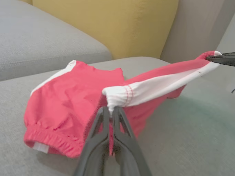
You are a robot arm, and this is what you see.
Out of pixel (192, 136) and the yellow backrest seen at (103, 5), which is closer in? pixel (192, 136)
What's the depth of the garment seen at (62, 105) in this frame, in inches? 9.6 in
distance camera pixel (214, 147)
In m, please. 0.294 m
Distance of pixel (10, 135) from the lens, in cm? 21.2 cm
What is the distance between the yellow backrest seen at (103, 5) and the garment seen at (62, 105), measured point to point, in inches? 27.6 in
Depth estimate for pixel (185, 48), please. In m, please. 0.912 m
